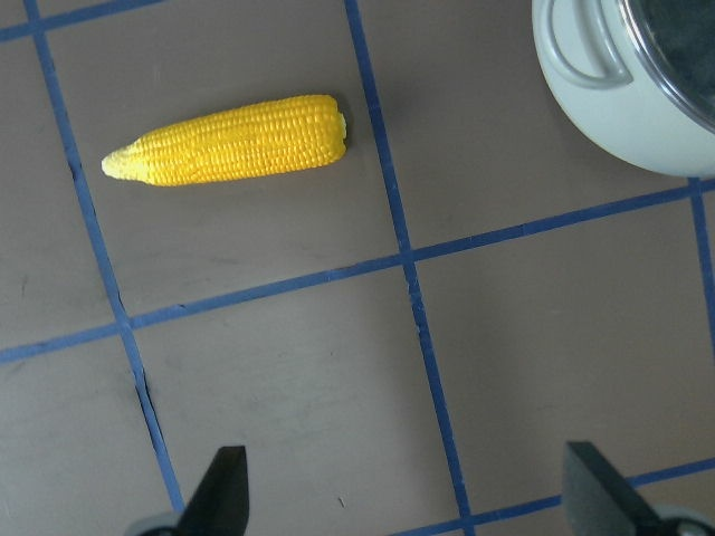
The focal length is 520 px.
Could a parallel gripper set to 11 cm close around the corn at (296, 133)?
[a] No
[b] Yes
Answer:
b
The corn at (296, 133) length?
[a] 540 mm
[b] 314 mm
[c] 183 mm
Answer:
c
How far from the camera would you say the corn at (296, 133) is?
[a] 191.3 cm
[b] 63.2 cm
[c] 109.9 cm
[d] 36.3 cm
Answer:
d
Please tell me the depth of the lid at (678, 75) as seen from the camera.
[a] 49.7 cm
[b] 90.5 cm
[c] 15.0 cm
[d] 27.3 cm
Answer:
d
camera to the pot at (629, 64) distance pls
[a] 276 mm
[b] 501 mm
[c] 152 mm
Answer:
a
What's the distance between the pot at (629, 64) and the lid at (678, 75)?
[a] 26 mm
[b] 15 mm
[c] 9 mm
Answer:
a
